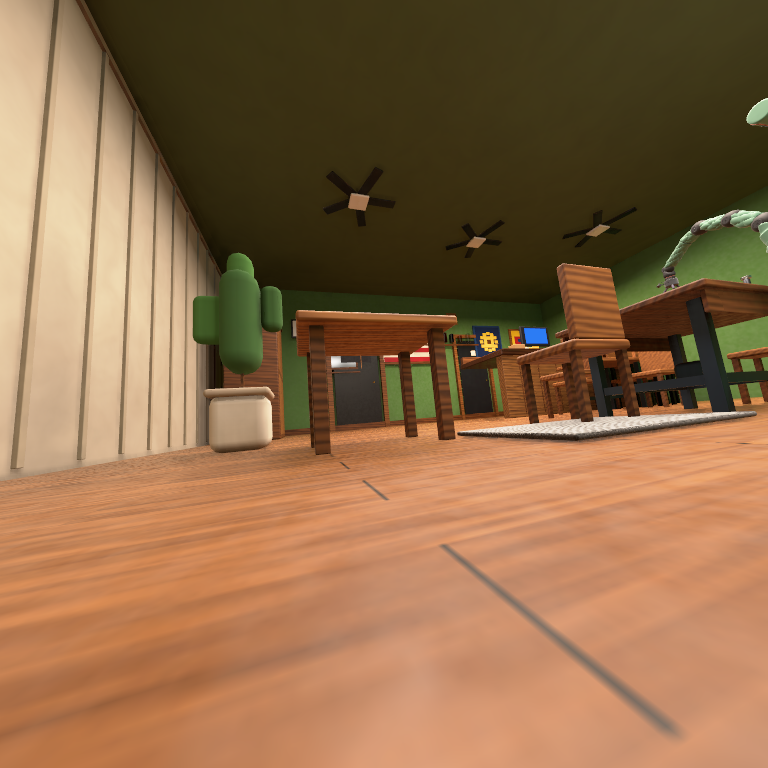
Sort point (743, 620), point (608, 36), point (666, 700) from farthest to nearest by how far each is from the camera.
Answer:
point (608, 36), point (743, 620), point (666, 700)

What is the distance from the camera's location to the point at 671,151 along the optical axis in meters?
3.628

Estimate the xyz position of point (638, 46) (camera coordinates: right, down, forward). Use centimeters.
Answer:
(231.7, -307.3, 252.1)

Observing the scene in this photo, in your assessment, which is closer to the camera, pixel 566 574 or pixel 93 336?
pixel 566 574

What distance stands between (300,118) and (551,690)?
4093 mm

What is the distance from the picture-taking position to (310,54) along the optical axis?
2384 mm

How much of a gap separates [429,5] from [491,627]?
12.124ft

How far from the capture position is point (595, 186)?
4.104 meters

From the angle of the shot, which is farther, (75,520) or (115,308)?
(115,308)

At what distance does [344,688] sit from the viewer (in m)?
0.133

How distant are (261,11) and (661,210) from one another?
6284mm

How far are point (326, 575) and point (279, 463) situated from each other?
0.917 meters

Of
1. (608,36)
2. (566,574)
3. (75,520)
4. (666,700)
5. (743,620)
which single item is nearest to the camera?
(666,700)

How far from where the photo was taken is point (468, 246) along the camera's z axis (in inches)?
202.82

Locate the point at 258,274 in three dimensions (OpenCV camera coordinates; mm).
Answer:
(-2553, -2228, 5633)

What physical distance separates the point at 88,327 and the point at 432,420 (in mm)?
6036

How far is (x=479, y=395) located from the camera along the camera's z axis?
7339 mm

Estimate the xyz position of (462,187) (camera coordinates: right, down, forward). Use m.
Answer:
(1.110, -2.778, 3.915)

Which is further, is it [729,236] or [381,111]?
[729,236]

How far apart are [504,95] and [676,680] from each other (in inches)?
166.56

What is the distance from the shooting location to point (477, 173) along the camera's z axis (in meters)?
3.708

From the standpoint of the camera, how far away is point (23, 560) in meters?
0.325

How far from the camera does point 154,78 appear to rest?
2453 mm
